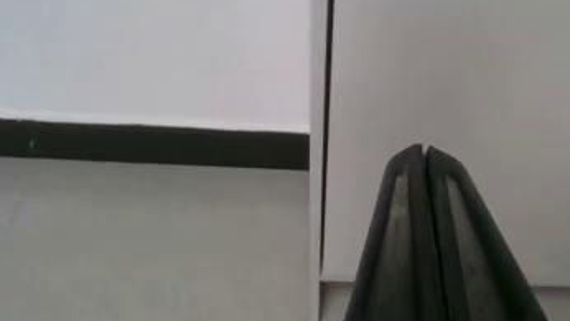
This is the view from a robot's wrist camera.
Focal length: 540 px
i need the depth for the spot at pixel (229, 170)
Approximately 80.4 cm.
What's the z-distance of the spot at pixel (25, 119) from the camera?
It's roughly 79.4 cm from the lens.
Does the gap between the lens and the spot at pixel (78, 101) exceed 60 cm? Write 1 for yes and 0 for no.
1
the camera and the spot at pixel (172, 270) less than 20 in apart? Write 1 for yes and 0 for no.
0
